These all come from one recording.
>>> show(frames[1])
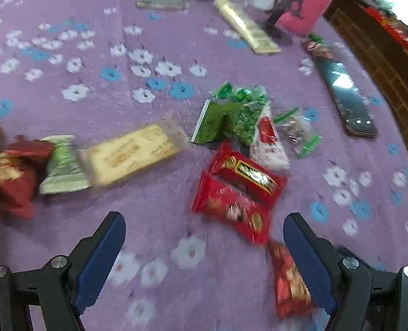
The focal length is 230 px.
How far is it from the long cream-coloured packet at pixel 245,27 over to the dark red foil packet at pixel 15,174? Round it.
14 inches
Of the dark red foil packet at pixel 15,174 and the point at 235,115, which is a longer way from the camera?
The point at 235,115
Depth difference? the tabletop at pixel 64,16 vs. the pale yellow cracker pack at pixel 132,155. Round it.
3 inches
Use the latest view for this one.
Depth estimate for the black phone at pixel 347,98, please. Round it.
12 inches
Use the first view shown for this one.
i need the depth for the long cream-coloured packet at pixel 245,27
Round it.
12 inches
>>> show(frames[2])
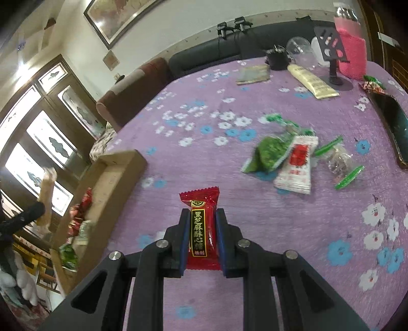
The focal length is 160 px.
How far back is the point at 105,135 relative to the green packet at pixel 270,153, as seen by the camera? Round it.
83 inches
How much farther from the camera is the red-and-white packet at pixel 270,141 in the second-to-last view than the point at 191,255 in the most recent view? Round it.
4 inches
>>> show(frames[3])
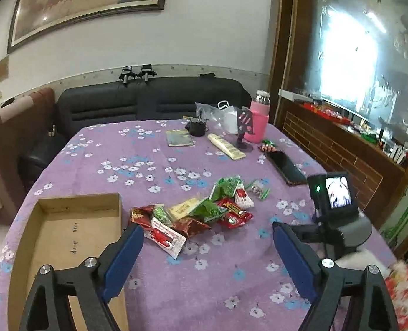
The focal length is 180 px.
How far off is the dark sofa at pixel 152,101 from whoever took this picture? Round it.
55 inches
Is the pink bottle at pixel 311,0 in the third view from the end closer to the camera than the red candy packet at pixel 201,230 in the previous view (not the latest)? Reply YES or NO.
NO
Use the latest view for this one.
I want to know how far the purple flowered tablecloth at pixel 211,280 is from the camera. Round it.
9 inches
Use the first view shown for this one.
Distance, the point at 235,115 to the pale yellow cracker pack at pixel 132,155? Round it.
4 inches
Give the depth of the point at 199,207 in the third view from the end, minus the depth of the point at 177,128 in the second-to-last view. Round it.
-6 inches
